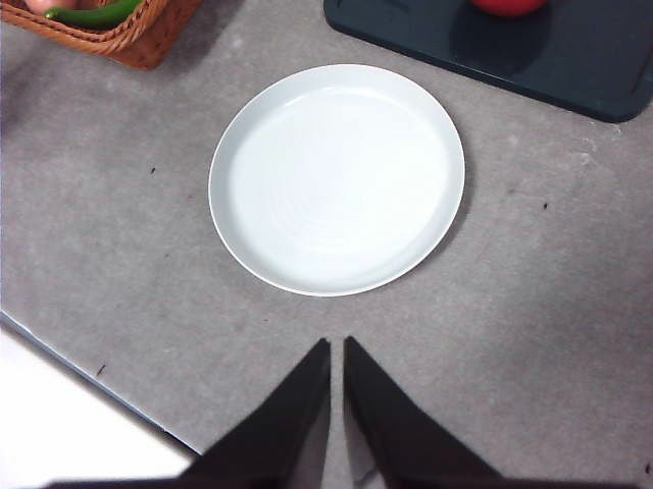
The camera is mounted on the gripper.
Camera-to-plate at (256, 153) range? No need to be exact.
36 centimetres
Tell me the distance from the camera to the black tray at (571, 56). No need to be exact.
35 centimetres
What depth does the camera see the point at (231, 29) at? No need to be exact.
42 centimetres
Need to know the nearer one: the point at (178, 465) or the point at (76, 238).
The point at (178, 465)
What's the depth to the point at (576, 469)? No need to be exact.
26 centimetres
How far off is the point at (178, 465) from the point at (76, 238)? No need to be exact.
19 centimetres
